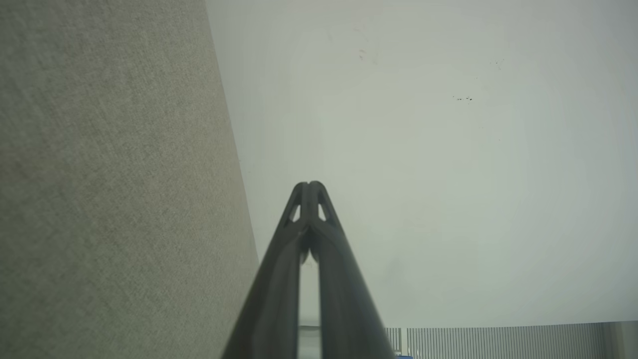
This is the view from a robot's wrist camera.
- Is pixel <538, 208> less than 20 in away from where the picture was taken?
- No
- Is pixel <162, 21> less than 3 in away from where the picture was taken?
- No
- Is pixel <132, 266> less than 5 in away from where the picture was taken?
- No
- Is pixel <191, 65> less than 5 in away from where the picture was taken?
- No
